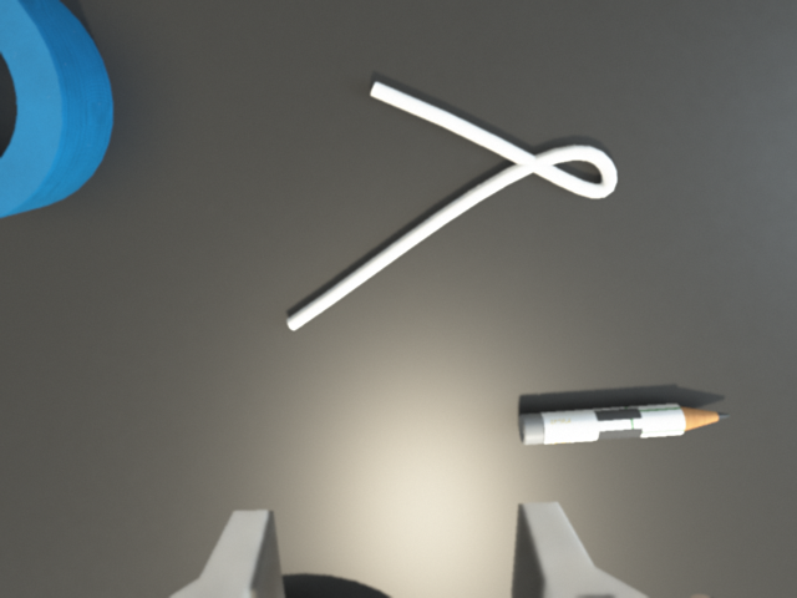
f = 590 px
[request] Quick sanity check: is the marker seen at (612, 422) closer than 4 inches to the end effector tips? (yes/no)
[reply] no
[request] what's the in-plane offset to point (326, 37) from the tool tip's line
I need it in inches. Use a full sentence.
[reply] In the wrist camera view, aligning the jaws with point (326, 37) takes a move of 1.2 inches to the left and 3.6 inches up.
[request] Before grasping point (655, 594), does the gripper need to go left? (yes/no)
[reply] no
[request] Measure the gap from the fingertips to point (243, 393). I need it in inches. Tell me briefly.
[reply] Straight-line range from the fingertips to point (243, 393): 9.7 inches.
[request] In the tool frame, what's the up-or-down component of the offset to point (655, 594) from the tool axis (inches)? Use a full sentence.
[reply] From the hand camera's perspective, point (655, 594) is offset from the gripper centerline by 9.6 inches down.
